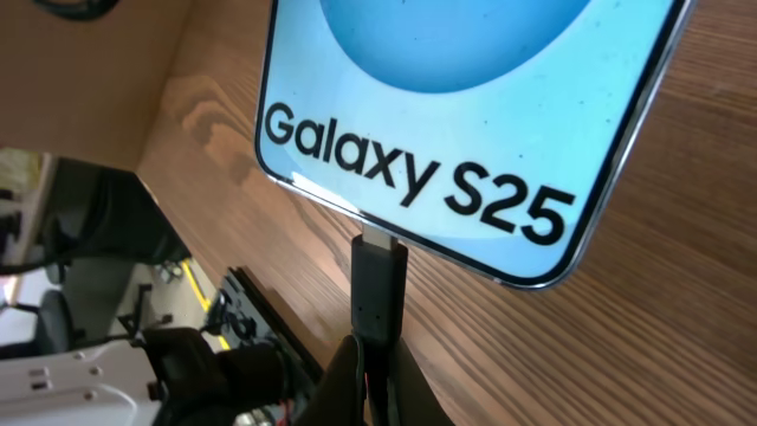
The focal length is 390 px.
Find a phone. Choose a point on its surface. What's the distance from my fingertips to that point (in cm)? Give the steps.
Where the fingertips would meet: pixel (374, 353), depth ≈ 9.5 cm
Phone: pixel (453, 108), depth ≈ 6.3 cm
Forward = object depth - fingertip depth = 6.3 - 9.5 = -3.2 cm
Right of the fingertips ≈ 1.3 cm
Down from the fingertips ≈ -5.2 cm
Distance = √(forward² + right² + down²) = √((-3.2)² + 1.3² + (-5.2)²) = 6.2 cm
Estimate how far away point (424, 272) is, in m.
0.33
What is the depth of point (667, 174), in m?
0.24
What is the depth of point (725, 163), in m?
0.22
